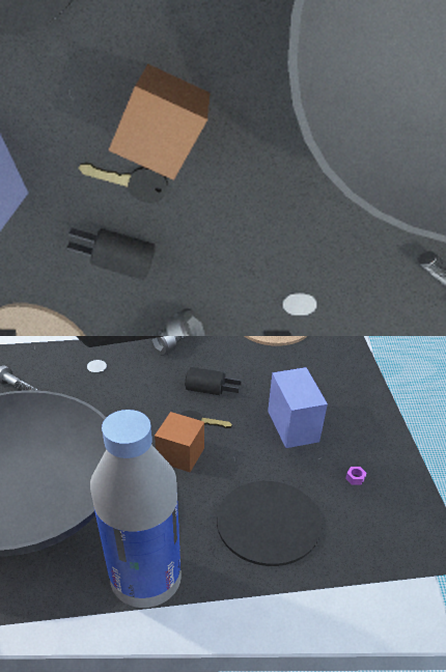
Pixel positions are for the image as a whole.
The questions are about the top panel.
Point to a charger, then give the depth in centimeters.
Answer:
(116,252), 24.4 centimeters

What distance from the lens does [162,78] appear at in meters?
0.199

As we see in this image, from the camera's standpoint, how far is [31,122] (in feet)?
0.722

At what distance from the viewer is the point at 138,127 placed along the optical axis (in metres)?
0.185

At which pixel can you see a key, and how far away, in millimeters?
(135, 181), 236 millimeters

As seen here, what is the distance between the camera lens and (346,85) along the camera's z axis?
0.643 feet

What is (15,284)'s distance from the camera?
0.286 m

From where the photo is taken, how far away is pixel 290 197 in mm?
247

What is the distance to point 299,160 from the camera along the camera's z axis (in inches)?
9.27

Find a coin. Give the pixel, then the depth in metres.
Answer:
(299,303), 0.286 metres

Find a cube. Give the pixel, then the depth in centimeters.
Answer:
[160,122], 18.4 centimeters
